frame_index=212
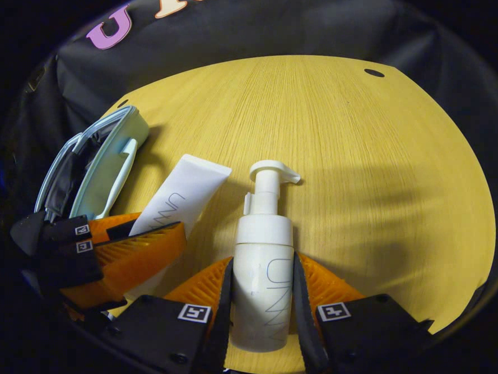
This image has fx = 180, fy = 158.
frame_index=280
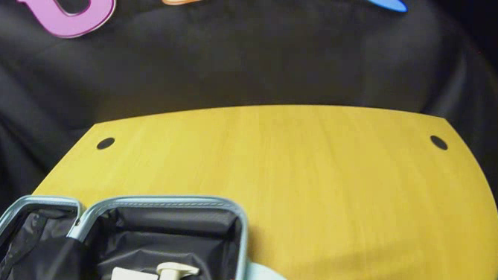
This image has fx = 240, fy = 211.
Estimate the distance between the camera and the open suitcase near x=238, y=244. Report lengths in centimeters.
It's 23.4 centimeters away.
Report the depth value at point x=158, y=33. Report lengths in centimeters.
About 52.7 centimeters.
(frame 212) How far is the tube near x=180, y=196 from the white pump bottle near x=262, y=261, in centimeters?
8.5 centimeters
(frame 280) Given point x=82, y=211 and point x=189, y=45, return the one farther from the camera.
Farther: point x=189, y=45
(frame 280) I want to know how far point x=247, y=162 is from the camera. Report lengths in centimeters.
Its depth is about 46.6 centimeters.
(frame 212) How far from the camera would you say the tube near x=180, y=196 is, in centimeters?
Roughly 13.9 centimeters from the viewpoint.
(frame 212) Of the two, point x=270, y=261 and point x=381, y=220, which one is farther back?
Point x=381, y=220.
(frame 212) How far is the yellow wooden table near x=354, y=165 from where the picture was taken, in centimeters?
Somewhere near 17.6 centimeters.
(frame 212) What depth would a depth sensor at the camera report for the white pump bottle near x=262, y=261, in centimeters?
Its depth is about 11.1 centimeters.
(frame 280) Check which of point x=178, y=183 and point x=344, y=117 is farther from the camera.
Point x=344, y=117, I'd say.
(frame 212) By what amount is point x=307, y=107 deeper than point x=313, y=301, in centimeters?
Point x=307, y=107 sits 17.2 centimeters further back.
